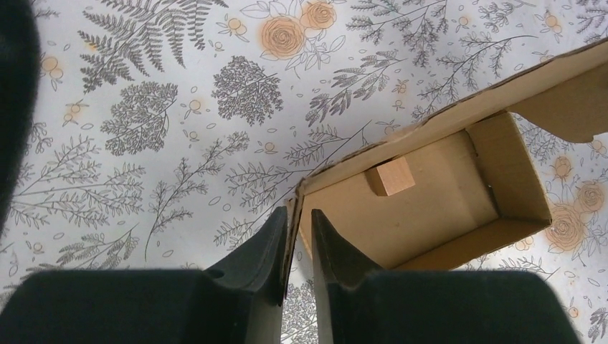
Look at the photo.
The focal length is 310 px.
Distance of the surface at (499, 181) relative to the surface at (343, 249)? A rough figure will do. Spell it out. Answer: Two hundred thirty millimetres.
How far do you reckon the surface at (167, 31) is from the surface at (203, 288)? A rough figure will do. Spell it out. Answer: Two hundred eighty-nine millimetres.
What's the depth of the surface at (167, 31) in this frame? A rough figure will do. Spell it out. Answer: Two hundred sixty-five millimetres.
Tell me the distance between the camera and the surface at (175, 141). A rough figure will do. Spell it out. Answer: Two hundred fifty-seven millimetres.
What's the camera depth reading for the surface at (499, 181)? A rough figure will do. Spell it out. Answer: Two hundred sixty-three millimetres.
